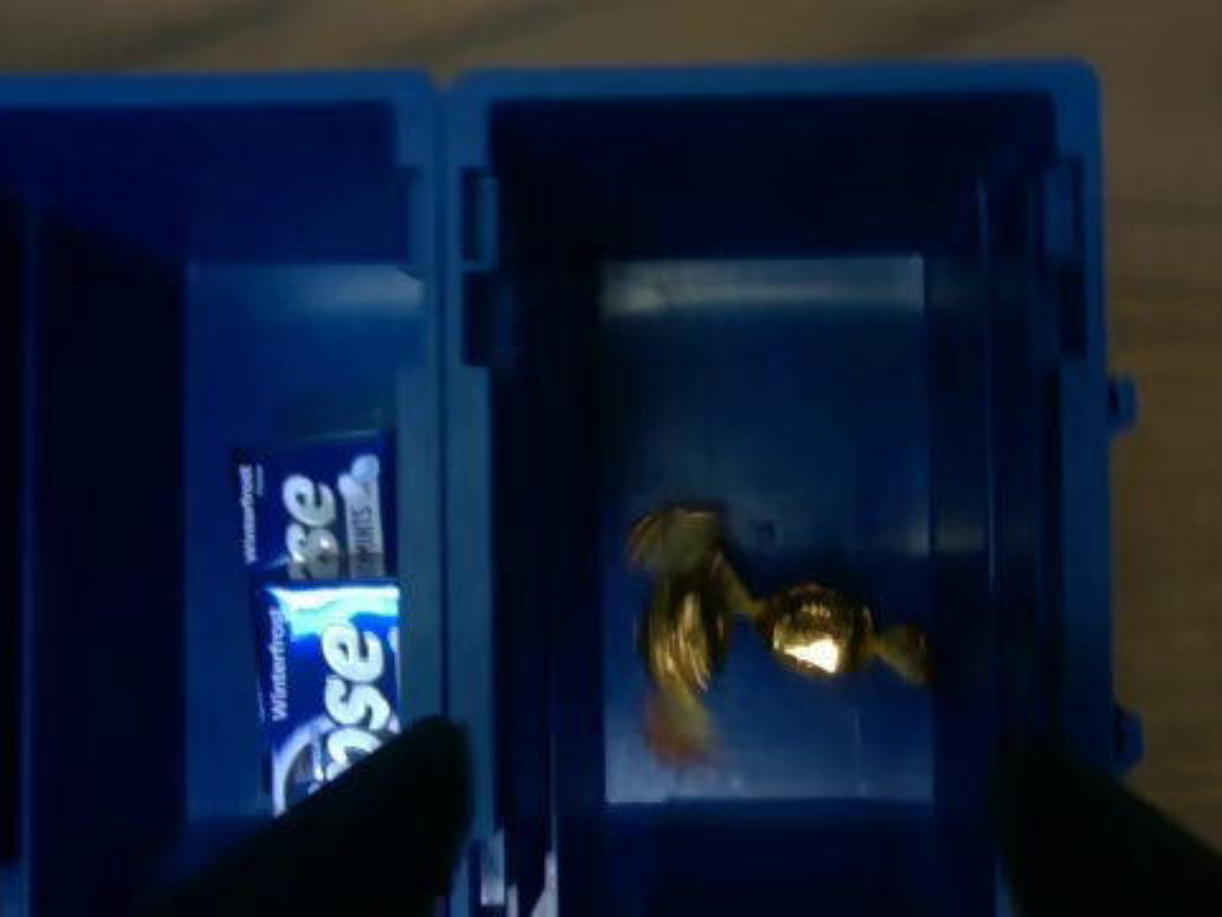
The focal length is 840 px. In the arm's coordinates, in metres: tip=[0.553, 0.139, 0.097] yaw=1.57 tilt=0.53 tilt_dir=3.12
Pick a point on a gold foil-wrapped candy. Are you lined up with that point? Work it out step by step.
Gold foil-wrapped candy: pixel (810, 632)
Going straight down, the gripper lands at: (738, 608)
Offset right in the picture ≈ 0.017 m
Offset up in the picture ≈ -0.004 m
Picture right, in the arm's axes = (cos(yaw), sin(yaw)) = (cos(1.57), sin(1.57)) = (0.001, 1.000)
Picture up, in the arm's axes = (-sin(yaw), cos(yaw)) = (-1.000, 0.001)
Move = offset right × picture right + offset up × picture up = 0.017 × (0.001, 1.000) + (-0.004) × (-1.000, 0.001) = (0.004, 0.017) m
Goal = tip + move = (0.553, 0.139) + (0.004, 0.017) = (0.557, 0.156) m
Distance to move = √(0.004² + 0.017²) = 0.017 m
Lined up (within 0.02 m)? 0.017 < 0.02, so yes
